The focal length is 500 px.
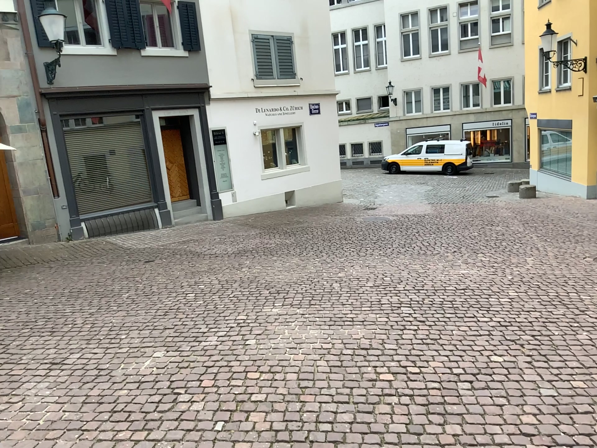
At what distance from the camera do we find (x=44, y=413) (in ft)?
10.0

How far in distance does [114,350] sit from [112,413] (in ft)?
3.79

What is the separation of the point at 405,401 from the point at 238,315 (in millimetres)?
2237

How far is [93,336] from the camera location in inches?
178

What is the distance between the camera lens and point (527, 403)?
9.86 ft

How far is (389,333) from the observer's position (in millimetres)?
4246

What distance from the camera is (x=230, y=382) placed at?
340 cm

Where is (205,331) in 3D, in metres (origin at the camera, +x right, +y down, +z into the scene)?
(-0.80, 0.97, 4.48)

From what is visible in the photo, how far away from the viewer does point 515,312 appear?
469 cm

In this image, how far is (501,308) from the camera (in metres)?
4.84

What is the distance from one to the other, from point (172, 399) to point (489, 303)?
10.8ft

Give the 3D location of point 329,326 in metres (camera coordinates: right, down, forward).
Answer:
(0.32, 0.92, 4.46)

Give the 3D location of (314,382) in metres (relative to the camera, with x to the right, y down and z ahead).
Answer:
(0.14, 1.07, 3.35)

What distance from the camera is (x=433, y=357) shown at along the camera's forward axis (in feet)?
12.2

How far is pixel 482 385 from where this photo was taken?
3256 millimetres
